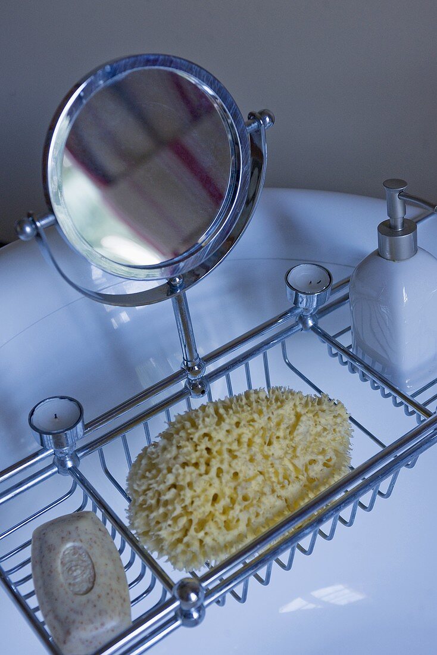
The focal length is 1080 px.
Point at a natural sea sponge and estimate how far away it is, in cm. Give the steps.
Pixel: (234, 471)
Edges: (131, 529), (344, 411)
Size in the image = √((344 − 131)² + (529 − 411)²) = 244 px
Actual size ≈ 15.8 cm
Distance = focal length × actual size ÷ size in the image = 1080 × 15.8 ÷ 244 = 69.9 cm
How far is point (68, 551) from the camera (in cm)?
67.8
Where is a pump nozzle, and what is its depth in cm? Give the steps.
Pixel: (396, 202)
Edges: (393, 178), (397, 229)
Size in the image = √((397 − 393)² + (229 − 178)²) = 51 px
Actual size ≈ 3.7 cm
Distance = focal length × actual size ÷ size in the image = 1080 × 3.7 ÷ 51 = 78.4 cm
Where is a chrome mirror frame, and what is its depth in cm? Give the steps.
Pixel: (221, 225)
Edges: (59, 273), (268, 111)
Size in the image = √((268 − 59)² + (273 − 111)²) = 264 px
Actual size ≈ 18.3 cm
Distance = focal length × actual size ÷ size in the image = 1080 × 18.3 ÷ 264 = 74.9 cm
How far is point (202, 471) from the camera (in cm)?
69.2
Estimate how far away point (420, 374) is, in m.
0.841
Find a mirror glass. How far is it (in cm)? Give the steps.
Pixel: (144, 168)
Edges: (106, 268), (180, 73)
Size in the image = √((180 − 106)² + (268 − 73)²) = 209 px
Actual size ≈ 13.8 cm
Distance = focal length × actual size ÷ size in the image = 1080 × 13.8 ÷ 209 = 71.3 cm
